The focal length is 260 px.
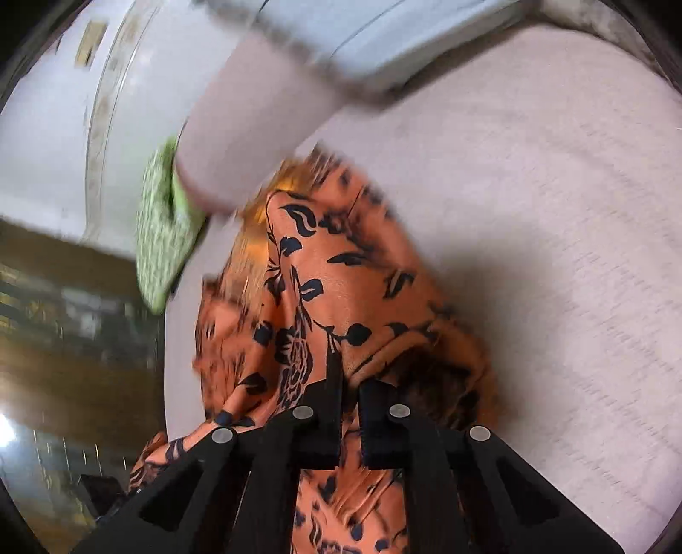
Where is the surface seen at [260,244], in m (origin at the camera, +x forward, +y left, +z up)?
(0.339, 0.110, 0.060)

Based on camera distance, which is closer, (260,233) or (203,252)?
(260,233)

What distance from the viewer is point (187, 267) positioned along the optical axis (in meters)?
0.718

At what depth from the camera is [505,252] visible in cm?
15.2

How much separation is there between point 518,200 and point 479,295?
0.076 meters

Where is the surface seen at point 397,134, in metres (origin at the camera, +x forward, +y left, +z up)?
(0.246, -0.060, 0.168)

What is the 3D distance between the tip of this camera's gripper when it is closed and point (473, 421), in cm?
8.8

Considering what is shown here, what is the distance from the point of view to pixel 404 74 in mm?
216

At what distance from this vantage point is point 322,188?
0.270 m

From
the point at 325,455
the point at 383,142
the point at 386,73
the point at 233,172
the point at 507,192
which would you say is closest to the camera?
the point at 325,455

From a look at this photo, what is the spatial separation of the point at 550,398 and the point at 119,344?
1659 millimetres

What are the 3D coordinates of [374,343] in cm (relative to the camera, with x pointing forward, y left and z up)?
(10.9, -1.3, -2.3)

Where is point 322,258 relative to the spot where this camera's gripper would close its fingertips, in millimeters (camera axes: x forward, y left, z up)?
(17, 12, 54)

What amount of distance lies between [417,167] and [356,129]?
0.461 feet

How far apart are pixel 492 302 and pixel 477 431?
0.366ft

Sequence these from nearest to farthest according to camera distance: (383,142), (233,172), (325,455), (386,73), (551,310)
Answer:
(325,455) → (551,310) → (386,73) → (383,142) → (233,172)

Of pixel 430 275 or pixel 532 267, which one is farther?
pixel 430 275

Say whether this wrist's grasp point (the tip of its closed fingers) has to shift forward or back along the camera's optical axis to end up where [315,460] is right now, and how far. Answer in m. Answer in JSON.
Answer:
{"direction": "back", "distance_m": 0.065}

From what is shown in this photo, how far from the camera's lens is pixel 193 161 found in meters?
0.481

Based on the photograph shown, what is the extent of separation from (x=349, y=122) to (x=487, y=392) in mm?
362

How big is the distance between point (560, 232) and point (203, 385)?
20.40 inches

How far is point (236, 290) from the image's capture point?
36.8cm

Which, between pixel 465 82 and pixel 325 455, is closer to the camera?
pixel 325 455

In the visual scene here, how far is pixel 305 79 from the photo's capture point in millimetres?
335

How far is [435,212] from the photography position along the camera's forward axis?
0.197 meters

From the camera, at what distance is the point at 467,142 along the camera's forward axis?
0.608 feet

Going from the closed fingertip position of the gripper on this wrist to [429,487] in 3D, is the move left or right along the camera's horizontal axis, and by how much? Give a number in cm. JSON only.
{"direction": "right", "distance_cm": 1.9}
